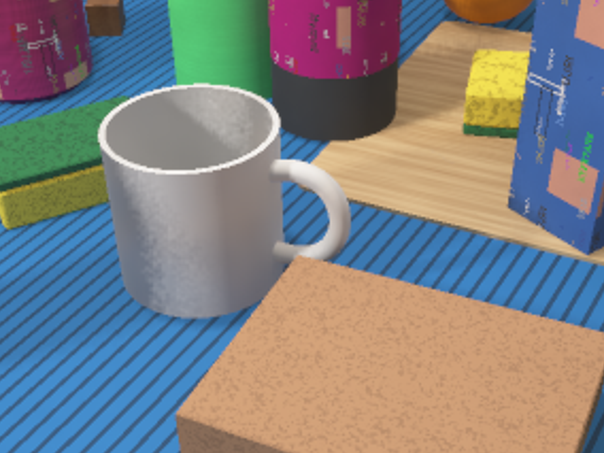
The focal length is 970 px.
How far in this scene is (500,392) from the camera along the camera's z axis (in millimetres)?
369

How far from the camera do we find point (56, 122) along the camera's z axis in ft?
1.82

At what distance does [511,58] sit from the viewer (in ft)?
1.99

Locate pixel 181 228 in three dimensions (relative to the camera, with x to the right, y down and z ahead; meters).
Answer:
(-0.053, 0.001, 0.429)

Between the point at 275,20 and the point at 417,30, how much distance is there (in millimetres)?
181

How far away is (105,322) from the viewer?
45.7 centimetres

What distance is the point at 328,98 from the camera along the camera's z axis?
0.57m

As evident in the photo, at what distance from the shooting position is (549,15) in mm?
459

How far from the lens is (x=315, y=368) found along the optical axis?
1.251 ft

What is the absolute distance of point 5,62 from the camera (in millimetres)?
619

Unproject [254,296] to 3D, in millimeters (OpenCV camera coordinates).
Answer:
(-23, 34, 464)

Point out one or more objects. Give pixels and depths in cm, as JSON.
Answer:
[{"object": "block", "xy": [105, 13], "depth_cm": 71.5}, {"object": "mug", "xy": [220, 7], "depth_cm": 59.4}]
